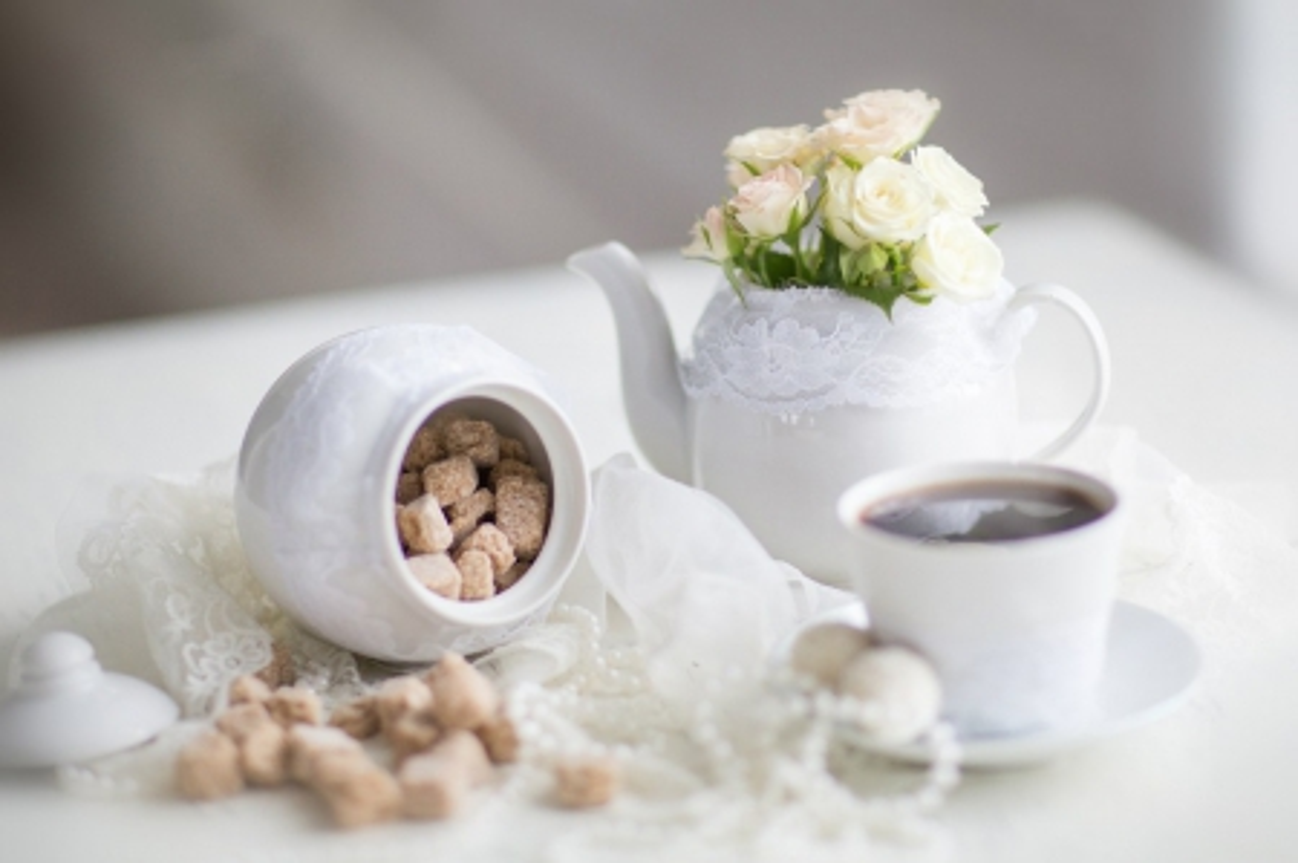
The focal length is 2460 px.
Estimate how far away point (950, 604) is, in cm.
78.0
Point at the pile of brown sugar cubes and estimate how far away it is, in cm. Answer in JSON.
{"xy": [338, 763], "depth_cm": 79.1}
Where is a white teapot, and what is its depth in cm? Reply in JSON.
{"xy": [823, 393], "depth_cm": 93.4}
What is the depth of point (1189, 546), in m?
0.956
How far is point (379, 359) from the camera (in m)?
0.885
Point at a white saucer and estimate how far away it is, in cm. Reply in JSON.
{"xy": [1123, 691], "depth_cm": 81.4}
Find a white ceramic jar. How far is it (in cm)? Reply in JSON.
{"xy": [356, 477], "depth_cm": 86.1}
